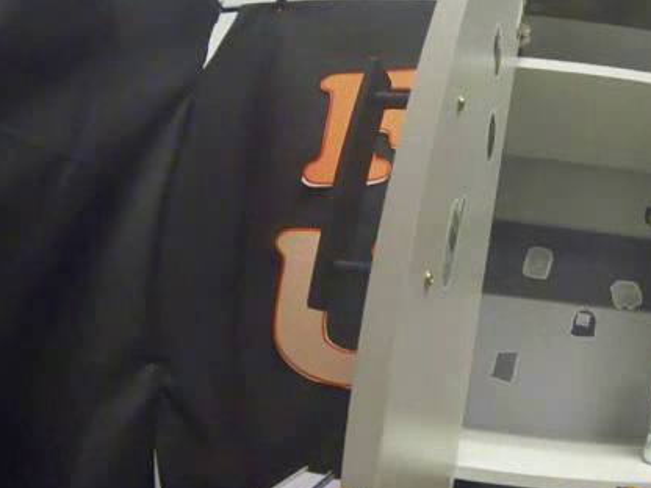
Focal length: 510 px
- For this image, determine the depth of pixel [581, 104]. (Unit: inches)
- About 20.0 in.
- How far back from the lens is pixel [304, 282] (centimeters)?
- About 98.1 cm.
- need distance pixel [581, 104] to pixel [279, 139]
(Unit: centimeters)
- About 69.4 cm.
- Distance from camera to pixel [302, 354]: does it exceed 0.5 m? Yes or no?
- Yes.
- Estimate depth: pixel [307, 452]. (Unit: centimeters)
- About 92.8 cm.
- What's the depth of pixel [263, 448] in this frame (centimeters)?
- About 96.0 cm.
